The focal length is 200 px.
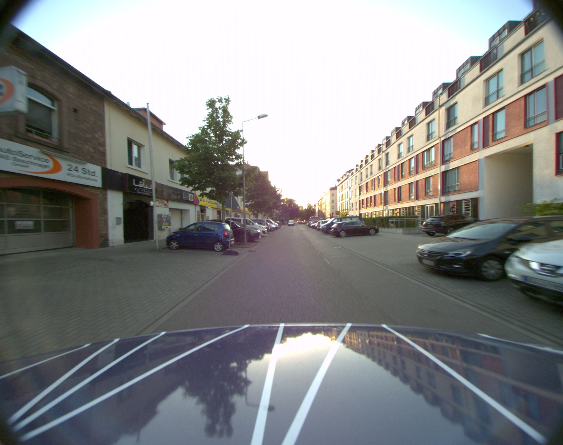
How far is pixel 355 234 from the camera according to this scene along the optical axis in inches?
707

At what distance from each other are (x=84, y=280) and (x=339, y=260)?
843cm

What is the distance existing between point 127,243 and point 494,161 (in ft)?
97.5

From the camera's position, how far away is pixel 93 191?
30.8 feet

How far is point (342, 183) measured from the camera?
70557mm

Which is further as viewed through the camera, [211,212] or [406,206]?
[406,206]

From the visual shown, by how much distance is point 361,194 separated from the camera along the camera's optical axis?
165ft

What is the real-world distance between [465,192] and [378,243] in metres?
14.0

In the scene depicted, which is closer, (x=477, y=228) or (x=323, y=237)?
(x=477, y=228)

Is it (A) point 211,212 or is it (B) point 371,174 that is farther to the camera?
(B) point 371,174

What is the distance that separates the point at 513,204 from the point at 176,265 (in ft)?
89.4

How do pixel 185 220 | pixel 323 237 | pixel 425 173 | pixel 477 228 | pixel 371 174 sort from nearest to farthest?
pixel 477 228, pixel 185 220, pixel 323 237, pixel 425 173, pixel 371 174

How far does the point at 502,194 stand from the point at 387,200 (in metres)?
18.9

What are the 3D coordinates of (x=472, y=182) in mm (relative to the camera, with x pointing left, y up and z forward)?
(-17946, 3964, 18713)

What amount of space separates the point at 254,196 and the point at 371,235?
13.7 meters

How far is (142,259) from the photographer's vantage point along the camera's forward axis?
26.4 feet

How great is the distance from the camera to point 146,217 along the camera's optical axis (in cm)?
1328

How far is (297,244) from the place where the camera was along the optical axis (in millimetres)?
13821

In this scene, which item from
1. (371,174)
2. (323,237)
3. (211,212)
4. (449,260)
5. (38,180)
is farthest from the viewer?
(371,174)

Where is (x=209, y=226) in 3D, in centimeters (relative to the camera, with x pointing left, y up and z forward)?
(383, -11, 1038)

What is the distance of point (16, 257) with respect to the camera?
7457 mm

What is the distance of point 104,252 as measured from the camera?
9.38 meters

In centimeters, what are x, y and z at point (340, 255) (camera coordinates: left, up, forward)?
(-290, -153, 983)
